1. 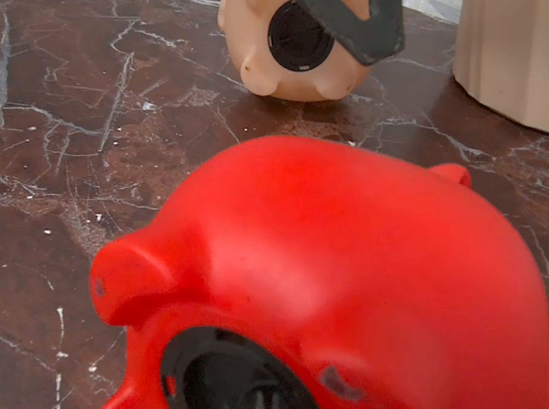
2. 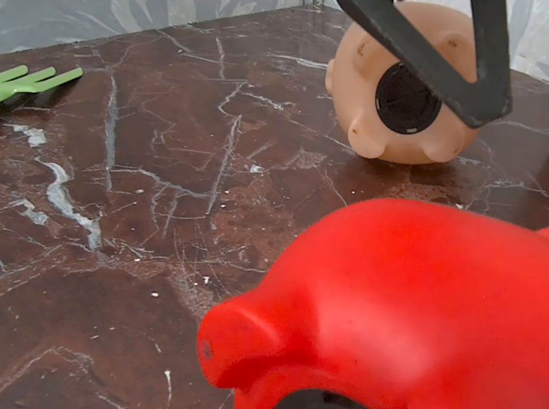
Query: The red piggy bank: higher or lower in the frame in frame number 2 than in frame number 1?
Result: Lower.
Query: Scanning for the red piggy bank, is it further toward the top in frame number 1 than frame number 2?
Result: Yes.
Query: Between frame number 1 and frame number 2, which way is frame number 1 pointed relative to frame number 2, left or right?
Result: Right.
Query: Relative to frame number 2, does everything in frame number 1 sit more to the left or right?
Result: Left.
